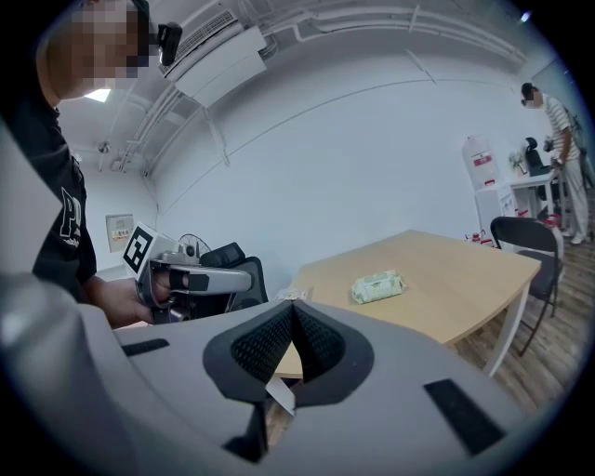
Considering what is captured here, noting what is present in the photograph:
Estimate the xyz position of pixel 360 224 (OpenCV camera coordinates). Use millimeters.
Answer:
(552, -77, 1159)

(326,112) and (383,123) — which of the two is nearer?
(383,123)

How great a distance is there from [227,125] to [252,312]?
6.982 ft

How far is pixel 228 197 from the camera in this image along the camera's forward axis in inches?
58.60

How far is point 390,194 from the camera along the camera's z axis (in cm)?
106.5

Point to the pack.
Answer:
(378,286)

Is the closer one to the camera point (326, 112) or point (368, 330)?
point (368, 330)

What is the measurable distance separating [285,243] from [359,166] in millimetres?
977

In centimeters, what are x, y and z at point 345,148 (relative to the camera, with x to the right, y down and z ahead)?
(43.8, -76.8, 111.8)

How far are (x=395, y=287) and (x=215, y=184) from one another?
75.15 inches

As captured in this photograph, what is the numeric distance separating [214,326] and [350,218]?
124.0 centimetres

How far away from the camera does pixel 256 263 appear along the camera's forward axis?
1058mm

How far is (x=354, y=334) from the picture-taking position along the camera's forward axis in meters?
0.06

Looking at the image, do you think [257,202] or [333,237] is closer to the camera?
[333,237]

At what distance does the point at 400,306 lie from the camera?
35.4cm

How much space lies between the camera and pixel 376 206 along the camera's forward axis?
1.11 metres

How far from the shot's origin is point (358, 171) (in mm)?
1114

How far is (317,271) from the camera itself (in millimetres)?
993
